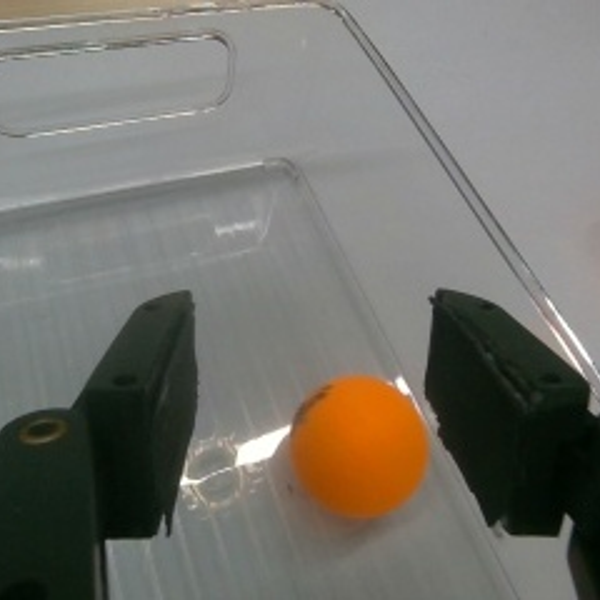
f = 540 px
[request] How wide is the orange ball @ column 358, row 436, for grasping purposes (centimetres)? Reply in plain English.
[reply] The physical width of the orange ball @ column 358, row 436 comes out to 4.0 cm.
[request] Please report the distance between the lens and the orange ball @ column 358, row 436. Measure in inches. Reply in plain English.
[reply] The orange ball @ column 358, row 436 is at a depth of 6.0 in.
